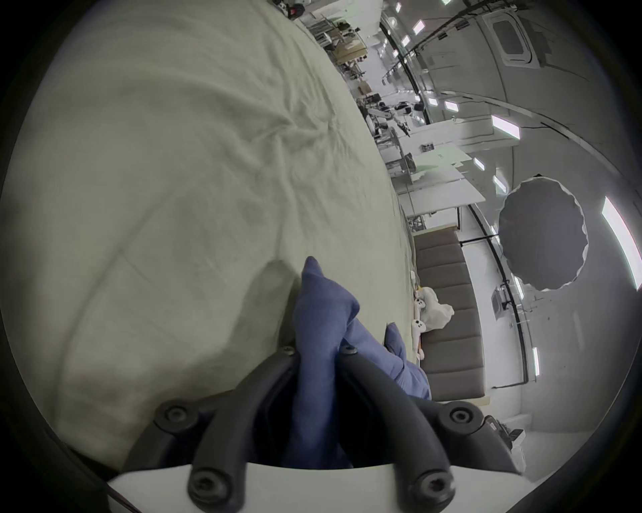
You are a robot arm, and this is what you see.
Between the point at (332, 209) and the point at (357, 226), how much farther out is the latter? A rough figure will do. Answer: 7 cm.
Say which is nearer to the lens: the point at (401, 222) or the point at (420, 167). Answer: The point at (401, 222).
Need depth of the point at (403, 109) from the camera. A rough figure will do. Answer: 278 cm.
Tell me the distance from the viewpoint to the point at (385, 273). A rough figure will do. Answer: 36 cm.
Please report the distance between the lens and the point at (373, 236). A rough figure will do. Answer: 33 cm.
How far off is the point at (403, 109) from the point at (401, 222)? A rough figure will do. Answer: 358 cm.
